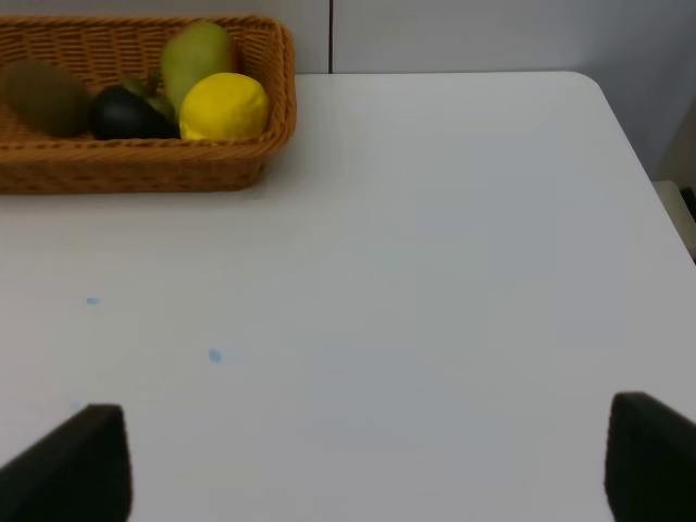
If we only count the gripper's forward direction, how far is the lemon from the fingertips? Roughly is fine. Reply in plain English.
That'd be 417 mm.
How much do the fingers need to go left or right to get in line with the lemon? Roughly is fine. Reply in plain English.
Approximately 97 mm left.
